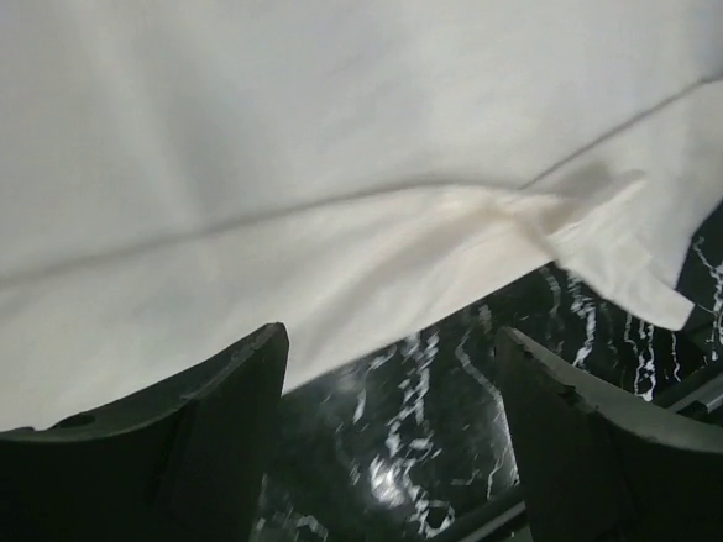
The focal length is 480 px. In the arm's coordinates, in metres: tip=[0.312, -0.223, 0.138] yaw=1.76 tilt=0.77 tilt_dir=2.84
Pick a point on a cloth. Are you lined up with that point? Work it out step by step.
Cloth: at (341, 158)
Spot straight below the gripper: (299, 272)
Offset right in the picture ~ 0.026 m
Offset up in the picture ~ 0.060 m
Picture right, in the arm's axes = (cos(yaw), sin(yaw)) = (cos(1.76), sin(1.76)) = (-0.188, 0.982)
Picture up, in the arm's axes = (-sin(yaw), cos(yaw)) = (-0.982, -0.188)
Move = offset right * picture right + offset up * picture up = 0.026 * (-0.188, 0.982) + 0.060 * (-0.982, -0.188) = (-0.064, 0.014) m
New position = tip + move = (0.312, -0.223) + (-0.064, 0.014) = (0.248, -0.209) m
Length of the move = sqrt((-0.064)**2 + 0.014**2) = 0.066 m
Lined up (within 0.02 m)? 0.066 >= 0.02, so no
